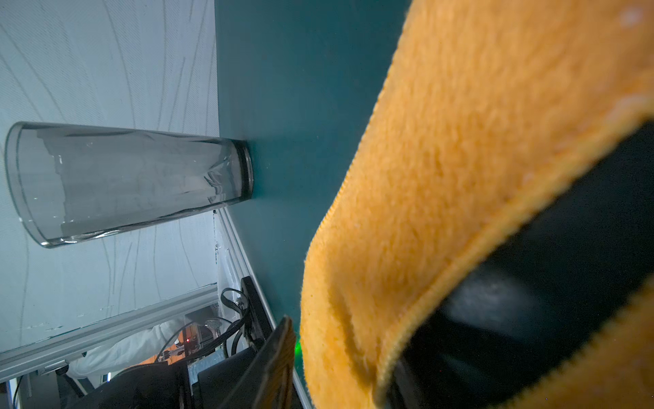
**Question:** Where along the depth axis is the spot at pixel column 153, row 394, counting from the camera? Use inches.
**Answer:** It's about 7.0 in away.

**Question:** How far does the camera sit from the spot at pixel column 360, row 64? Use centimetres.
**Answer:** Around 9.3 cm.

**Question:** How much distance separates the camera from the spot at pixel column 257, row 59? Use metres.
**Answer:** It's roughly 0.179 m from the lens.

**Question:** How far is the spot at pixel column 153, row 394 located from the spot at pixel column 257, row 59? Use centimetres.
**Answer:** Around 25.5 cm.

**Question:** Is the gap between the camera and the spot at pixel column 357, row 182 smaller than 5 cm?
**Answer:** No

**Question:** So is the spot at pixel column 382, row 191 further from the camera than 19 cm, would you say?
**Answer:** No

